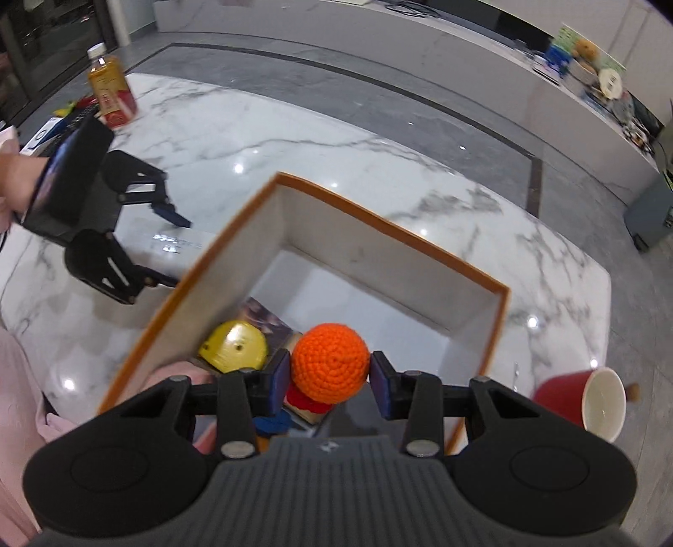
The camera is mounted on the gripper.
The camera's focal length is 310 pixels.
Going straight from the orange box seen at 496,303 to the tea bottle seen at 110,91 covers 650 millimeters.
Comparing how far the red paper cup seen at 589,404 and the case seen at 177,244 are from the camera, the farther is the case.
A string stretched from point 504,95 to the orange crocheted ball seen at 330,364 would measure 1540 millimeters.
